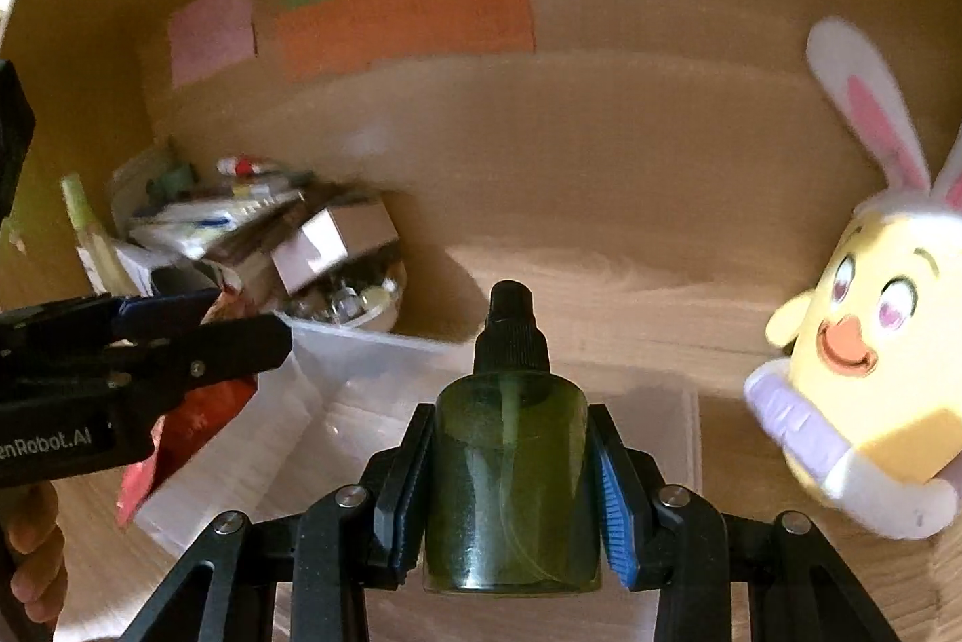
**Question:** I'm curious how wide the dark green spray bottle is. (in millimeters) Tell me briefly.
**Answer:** About 36mm, judging by the image.

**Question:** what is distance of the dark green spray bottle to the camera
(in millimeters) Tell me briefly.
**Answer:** Roughly 79mm.

